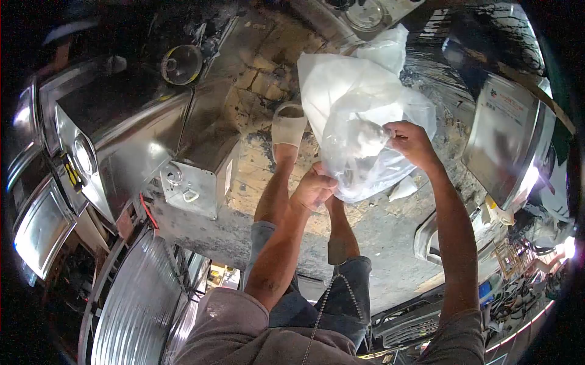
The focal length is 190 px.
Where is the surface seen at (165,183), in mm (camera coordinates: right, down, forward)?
(-475, 12, 569)

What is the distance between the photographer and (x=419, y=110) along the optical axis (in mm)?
403

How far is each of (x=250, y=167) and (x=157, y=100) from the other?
1.844ft

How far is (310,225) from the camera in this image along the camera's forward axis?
3.564 ft

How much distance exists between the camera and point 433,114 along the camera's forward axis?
0.363 m

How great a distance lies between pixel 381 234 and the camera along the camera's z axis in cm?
111.8

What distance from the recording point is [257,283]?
34.6cm

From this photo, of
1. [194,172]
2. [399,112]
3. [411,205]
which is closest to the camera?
[399,112]

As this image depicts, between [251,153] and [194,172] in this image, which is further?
[251,153]

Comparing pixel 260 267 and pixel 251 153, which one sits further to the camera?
pixel 251 153

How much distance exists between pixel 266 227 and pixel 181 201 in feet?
1.248

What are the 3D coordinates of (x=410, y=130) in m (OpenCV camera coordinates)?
(0.266, -0.115, 0.359)

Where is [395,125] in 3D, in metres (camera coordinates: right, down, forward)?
(0.244, -0.132, 0.390)

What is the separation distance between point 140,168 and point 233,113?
720mm

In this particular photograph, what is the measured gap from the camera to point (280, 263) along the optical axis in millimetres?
360

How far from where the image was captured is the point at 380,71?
410 mm

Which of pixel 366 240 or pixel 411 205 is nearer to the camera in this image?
pixel 411 205

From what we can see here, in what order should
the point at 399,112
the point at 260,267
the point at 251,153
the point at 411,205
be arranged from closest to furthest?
the point at 260,267 → the point at 399,112 → the point at 251,153 → the point at 411,205

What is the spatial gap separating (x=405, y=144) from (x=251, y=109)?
1.867ft

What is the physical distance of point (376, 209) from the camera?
970mm

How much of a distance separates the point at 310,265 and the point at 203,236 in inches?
34.19

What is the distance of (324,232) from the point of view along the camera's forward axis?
1.105 m

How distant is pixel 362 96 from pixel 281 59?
0.361 m
